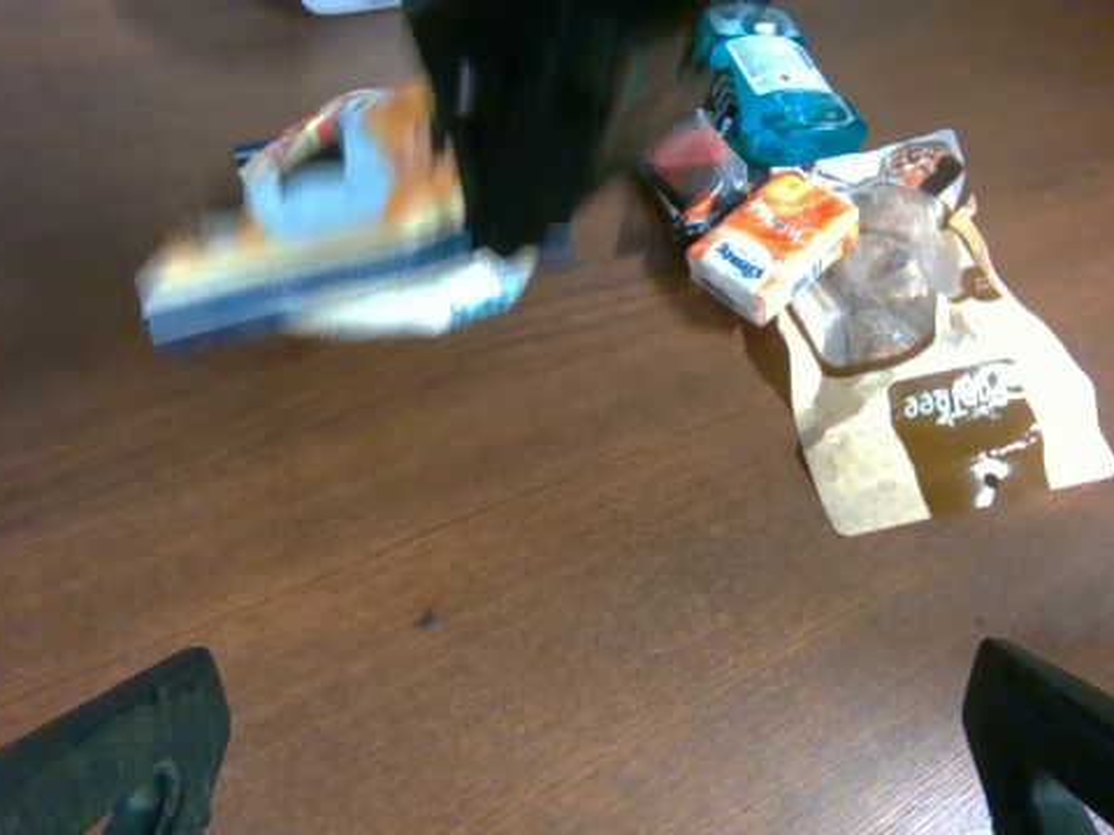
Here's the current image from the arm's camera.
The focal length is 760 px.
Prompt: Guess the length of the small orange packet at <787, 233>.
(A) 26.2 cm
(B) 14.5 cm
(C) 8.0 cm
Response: C

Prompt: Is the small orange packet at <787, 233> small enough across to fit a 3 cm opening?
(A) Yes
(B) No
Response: B

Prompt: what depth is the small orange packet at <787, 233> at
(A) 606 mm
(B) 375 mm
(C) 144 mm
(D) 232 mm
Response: B

